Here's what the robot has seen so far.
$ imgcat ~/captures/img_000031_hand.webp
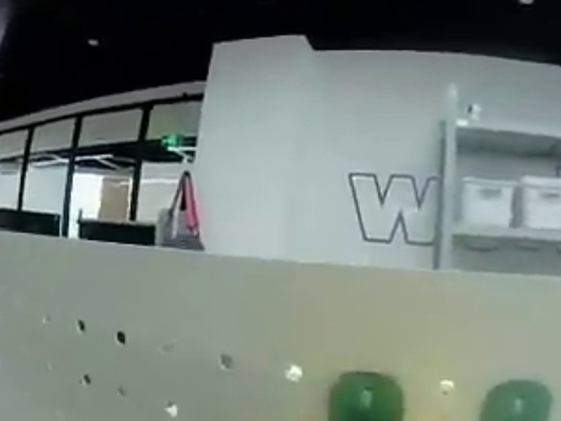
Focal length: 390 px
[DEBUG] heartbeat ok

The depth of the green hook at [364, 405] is 0.11 m.
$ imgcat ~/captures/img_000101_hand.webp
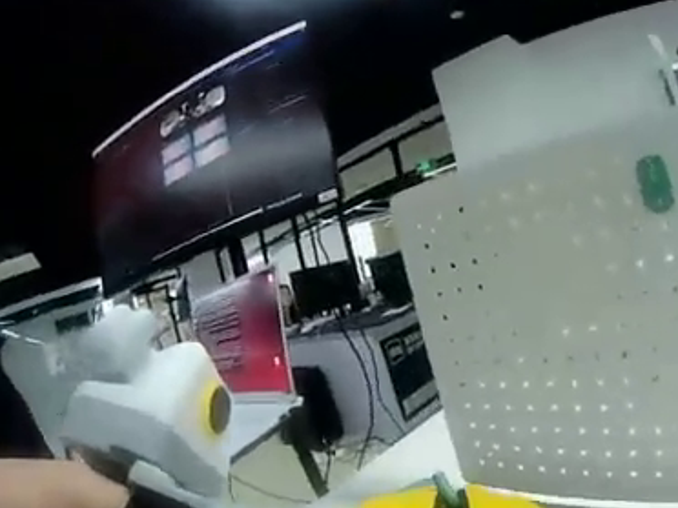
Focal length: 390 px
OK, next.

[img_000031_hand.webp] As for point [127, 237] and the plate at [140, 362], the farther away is point [127, 237].
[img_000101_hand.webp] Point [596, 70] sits 2.04 m from the camera.
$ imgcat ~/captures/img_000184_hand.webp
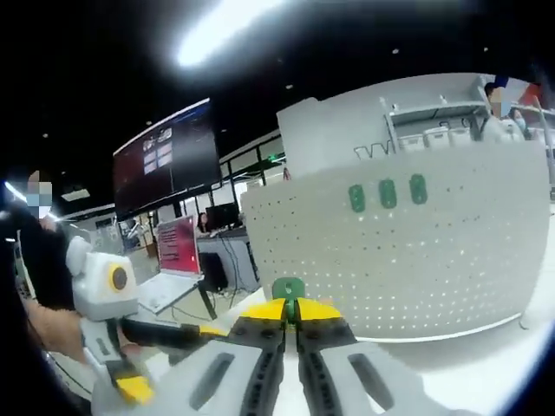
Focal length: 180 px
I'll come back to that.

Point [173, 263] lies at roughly 0.68 m from the camera.
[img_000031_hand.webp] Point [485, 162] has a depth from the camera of 2.23 m.
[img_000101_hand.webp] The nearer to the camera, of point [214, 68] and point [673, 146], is point [673, 146].
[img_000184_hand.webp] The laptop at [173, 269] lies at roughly 0.68 m from the camera.
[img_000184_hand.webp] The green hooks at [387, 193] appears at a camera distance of 0.25 m.
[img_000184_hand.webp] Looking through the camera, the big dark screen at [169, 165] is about 0.56 m away.
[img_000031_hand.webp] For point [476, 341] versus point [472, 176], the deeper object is point [472, 176].
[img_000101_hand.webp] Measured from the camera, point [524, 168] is 0.30 m away.
